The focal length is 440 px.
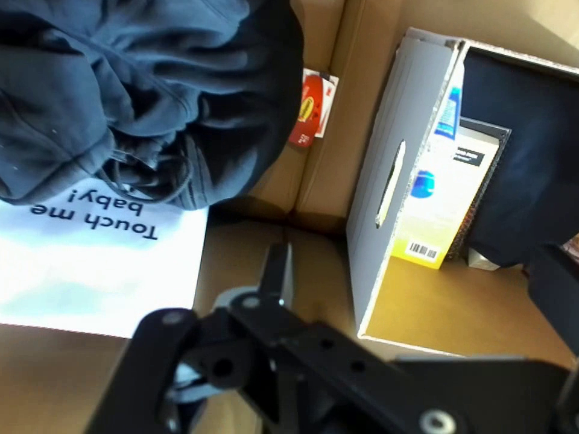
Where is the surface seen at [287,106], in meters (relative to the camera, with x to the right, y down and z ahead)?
(-0.001, -0.123, 0.496)

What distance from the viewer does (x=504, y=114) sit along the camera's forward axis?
22.07 inches

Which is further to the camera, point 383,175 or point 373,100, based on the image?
point 373,100

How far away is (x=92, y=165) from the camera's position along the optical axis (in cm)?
45.6

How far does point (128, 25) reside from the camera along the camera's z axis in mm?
460

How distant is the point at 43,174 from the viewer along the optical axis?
449 mm

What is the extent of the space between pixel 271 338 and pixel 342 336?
0.016 m

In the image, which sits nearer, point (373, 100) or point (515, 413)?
point (515, 413)

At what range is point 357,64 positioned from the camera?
63.6 centimetres

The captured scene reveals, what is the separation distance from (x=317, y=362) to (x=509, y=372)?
0.041m

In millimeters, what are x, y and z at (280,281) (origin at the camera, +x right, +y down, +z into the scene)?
(-3, 19, 131)

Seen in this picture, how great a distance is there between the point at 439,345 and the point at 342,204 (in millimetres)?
290

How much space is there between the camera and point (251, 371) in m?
0.117

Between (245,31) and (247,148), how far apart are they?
0.121 metres

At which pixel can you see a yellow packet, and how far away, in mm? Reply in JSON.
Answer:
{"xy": [420, 246], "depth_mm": 638}

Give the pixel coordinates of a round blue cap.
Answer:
(422, 185)

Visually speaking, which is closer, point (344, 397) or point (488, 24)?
point (344, 397)

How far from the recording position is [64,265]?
1.513 ft

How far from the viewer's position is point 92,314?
1.421 feet
